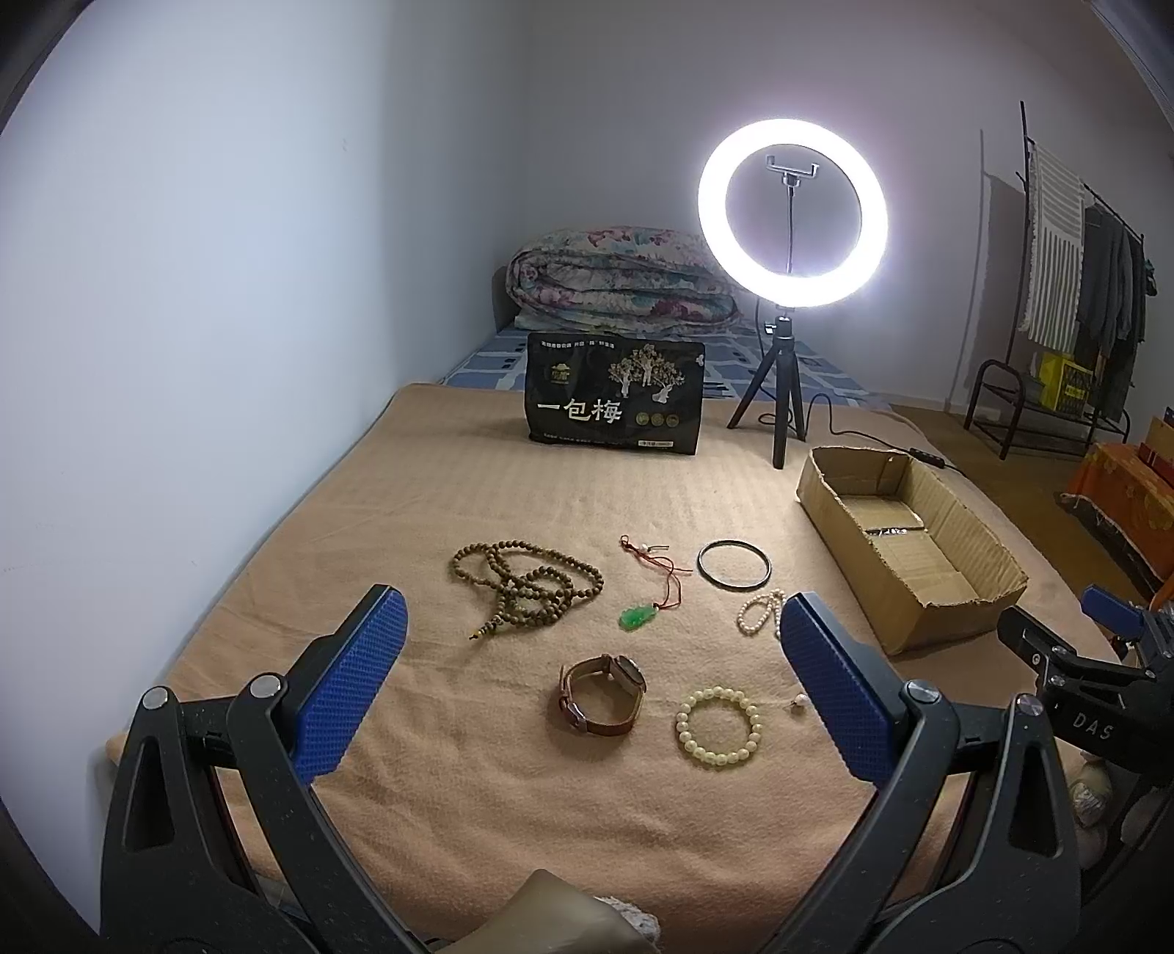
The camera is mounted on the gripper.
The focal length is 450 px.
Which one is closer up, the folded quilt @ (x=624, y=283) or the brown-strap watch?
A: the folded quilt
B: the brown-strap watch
B: the brown-strap watch
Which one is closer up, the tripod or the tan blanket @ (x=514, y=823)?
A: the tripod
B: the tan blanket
B: the tan blanket
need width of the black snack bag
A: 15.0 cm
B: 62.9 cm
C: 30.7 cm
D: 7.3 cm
A: 15.0 cm
